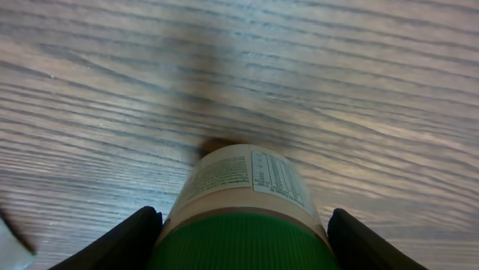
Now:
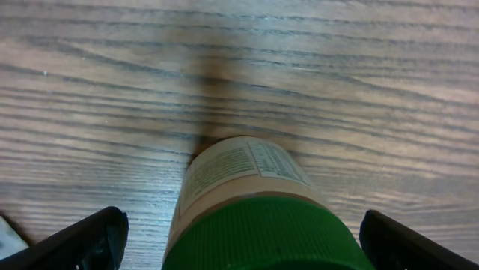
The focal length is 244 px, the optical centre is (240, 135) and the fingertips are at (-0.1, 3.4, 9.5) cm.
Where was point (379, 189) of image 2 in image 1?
[332, 203]
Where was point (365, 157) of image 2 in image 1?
[321, 175]
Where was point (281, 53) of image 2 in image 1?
[257, 83]
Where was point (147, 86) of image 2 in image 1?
[142, 97]
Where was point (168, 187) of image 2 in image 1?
[149, 186]
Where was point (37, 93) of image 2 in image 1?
[42, 93]
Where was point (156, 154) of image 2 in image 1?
[143, 157]
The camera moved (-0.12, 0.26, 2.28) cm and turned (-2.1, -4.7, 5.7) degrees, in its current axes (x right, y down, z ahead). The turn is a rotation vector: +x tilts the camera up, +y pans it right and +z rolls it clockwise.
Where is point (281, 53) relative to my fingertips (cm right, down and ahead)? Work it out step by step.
Same point in image 1: (257, 83)
Lens distortion: small
Without the rotation = (257, 83) rotated by (2.1, 4.7, -5.7) degrees = (272, 71)
Disparity in y = 71 - 53 = 18 px
Pixels from centre = 71 - 135 = -64 px
Depth = (focal length * move down - pixels from centre * move ahead) / disparity = (244 * 0.26 - (-64) * 2.28) / 18 = (63.44 - (-145.92)) / 18 = 209.36 / 18 = 11.6 cm
Right of the camera = (x - centre x) * depth / focal length = (281 - 240) * 11.6 / 244 = 1.9 cm
Down from the camera = (y - centre y) * depth / focal length = (53 - 135) * 11.6 / 244 = -3.9 cm
From the fingertips = (right, down, depth) - fingertips = (1.9, -3.9, 11.6) - (-0.1, 3.4, 9.5) = (2.0, -7.3, 2.1) cm
Between the fingers? no
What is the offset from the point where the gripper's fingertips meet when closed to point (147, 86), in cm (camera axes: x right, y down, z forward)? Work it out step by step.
Same point in image 1: (142, 97)
Lens distortion: small, but the point shifts too little to triangulate reliably
Depth ≈ 11.8 cm
Right of the camera = (x - centre x) * depth / focal length = (147 - 240) * 11.8 / 244 = -4.5 cm
Down from the camera = (y - centre y) * depth / focal length = (86 - 135) * 11.8 / 244 = -2.4 cm
From the fingertips = (right, down, depth) - fingertips = (-4.5, -2.4, 11.8) - (-0.1, 3.4, 9.5) = (-4.4, -5.8, 2.3) cm
Between the fingers? no
